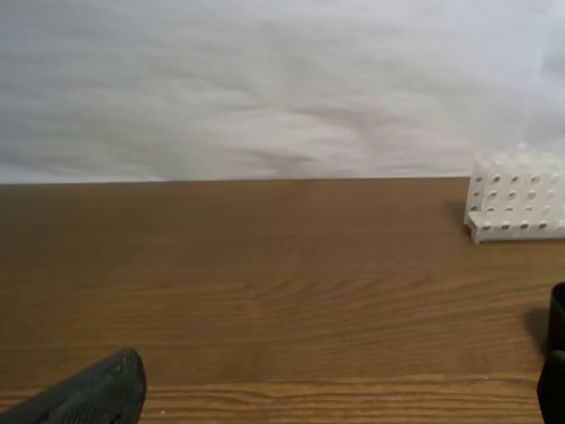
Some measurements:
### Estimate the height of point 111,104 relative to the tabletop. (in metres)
0.117 metres

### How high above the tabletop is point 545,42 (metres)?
0.193 metres

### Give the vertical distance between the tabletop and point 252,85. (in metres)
0.140 metres

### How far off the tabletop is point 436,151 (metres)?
0.039 metres

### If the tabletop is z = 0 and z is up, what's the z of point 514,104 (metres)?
0.109 metres

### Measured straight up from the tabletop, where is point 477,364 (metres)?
0.000 metres

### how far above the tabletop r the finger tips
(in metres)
0.177 metres

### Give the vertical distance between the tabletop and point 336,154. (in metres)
0.036 metres

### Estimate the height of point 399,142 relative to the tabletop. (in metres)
0.054 metres

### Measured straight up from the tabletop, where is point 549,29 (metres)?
0.209 metres

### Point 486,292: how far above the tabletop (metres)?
0.000 metres

